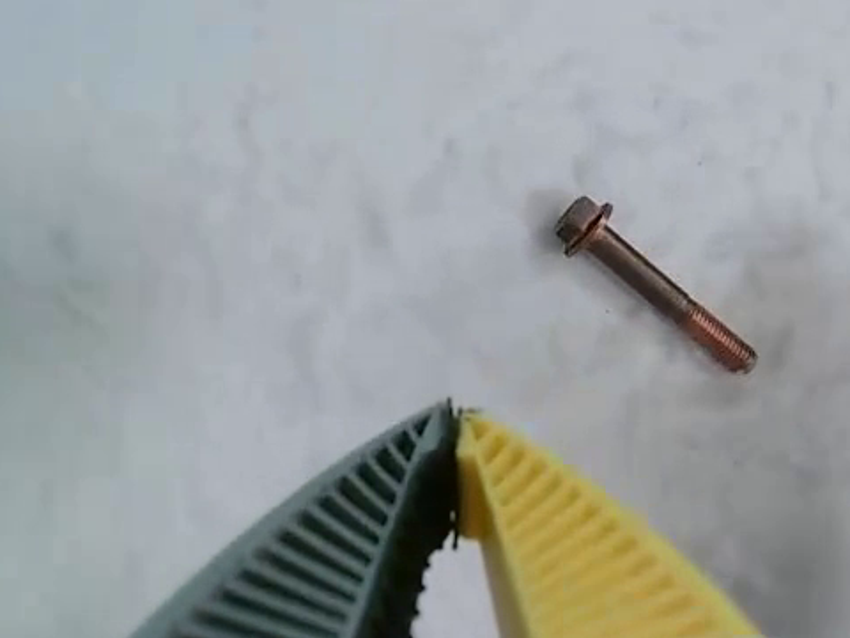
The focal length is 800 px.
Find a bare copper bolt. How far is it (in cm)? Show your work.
Location: (583, 229)
Endpoints: (568, 209), (722, 366)
Size in pixels = sqrt((722 - 568)^2 + (366 - 209)^2) = 220 px
Actual size ≈ 7.1 cm
Distance from the camera = focal length * actual size / size in pixels = 800 * 7.1 / 220 = 25.8 cm
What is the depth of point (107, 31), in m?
0.243
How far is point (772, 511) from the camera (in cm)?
24.9
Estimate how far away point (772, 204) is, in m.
0.268
